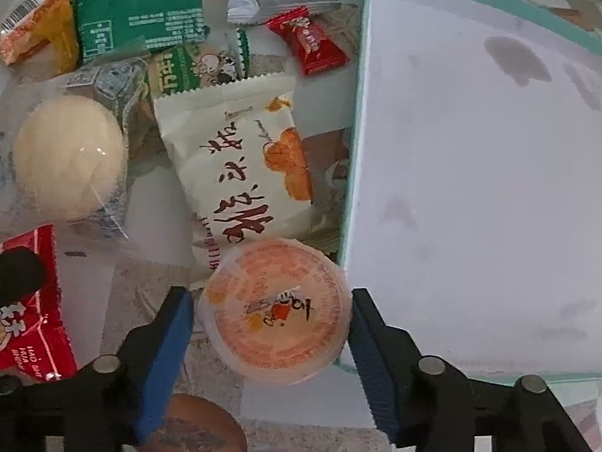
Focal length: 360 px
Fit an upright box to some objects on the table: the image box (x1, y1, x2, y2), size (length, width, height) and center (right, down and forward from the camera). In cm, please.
- round bread in plastic: [12, 95, 127, 221], [5.1, 4.9, 4.3], [-10.0, -2.6, 14.0] cm
- red snack packet: [267, 6, 348, 76], [4.3, 2.8, 1.6], [0.5, -10.1, 18.1] cm

